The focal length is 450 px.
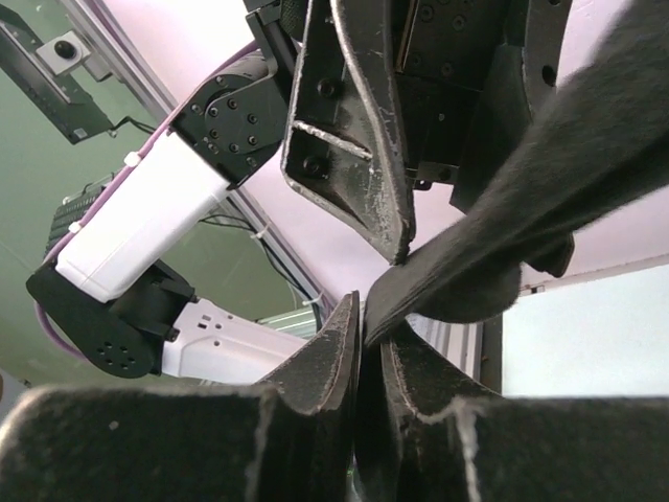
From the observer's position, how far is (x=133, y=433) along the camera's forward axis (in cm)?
3.2

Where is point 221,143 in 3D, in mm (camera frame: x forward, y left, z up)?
(295, 72, 69)

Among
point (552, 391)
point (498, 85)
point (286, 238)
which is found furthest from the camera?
point (286, 238)

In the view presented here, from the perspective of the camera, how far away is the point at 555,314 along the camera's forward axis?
0.56m

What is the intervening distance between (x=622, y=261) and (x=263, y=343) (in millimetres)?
502

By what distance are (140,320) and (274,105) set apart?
0.24 m

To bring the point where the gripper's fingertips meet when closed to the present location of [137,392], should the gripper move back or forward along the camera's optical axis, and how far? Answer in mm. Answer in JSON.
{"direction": "back", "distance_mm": 114}

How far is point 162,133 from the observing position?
1.000ft

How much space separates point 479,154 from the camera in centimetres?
18.4

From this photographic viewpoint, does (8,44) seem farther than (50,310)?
Yes

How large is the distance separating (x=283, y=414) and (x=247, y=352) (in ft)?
1.31

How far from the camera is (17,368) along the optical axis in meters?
1.77

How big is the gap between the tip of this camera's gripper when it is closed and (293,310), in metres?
0.77

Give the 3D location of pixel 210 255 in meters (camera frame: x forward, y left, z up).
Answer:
(1.172, 0.310, -0.012)

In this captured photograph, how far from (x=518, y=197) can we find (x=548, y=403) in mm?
51

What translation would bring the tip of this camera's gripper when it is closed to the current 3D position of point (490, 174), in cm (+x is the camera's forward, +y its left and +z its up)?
(2.6, -5.1, 4.8)

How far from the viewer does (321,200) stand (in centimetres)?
16.5

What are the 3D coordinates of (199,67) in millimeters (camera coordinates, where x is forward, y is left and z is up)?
(628, 183, 250)

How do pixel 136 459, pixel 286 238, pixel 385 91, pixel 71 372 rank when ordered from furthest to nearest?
pixel 71 372, pixel 286 238, pixel 385 91, pixel 136 459

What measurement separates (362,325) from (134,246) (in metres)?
0.30

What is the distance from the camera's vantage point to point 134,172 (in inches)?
12.83

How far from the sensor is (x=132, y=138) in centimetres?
72.8

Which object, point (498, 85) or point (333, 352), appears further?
point (498, 85)

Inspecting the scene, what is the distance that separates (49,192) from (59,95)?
29.46 inches

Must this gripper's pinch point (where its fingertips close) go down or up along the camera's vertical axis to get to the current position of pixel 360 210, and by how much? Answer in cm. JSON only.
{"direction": "up", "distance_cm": 3.0}

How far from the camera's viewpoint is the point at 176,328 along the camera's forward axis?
41.6cm
